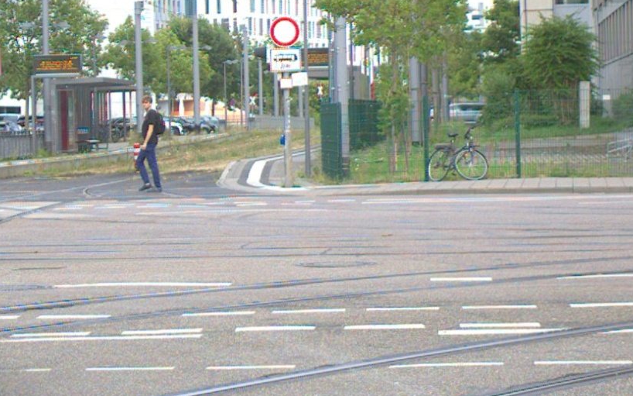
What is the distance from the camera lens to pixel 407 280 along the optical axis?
69.0ft

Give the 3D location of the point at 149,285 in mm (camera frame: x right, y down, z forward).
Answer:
(-1318, 685, 20939)

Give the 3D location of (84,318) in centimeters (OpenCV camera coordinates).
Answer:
(-156, 81, 1781)

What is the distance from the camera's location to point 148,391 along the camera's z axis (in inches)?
517

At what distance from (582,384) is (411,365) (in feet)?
4.66

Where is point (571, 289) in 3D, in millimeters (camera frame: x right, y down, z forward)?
(1839, 658, 19352)

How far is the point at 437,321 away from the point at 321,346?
156 centimetres

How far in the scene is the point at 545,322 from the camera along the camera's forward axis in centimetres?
1666

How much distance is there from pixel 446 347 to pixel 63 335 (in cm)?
261

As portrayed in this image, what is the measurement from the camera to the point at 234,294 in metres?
19.8

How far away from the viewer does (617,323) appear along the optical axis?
1654 centimetres

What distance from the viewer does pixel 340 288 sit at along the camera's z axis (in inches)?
795

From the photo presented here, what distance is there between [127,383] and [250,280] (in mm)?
7840

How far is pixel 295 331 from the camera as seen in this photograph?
643 inches

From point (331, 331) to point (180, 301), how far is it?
9.82 ft

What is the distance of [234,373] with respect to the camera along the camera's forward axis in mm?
13934

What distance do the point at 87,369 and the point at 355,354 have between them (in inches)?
62.5

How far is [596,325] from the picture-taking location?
1663 centimetres
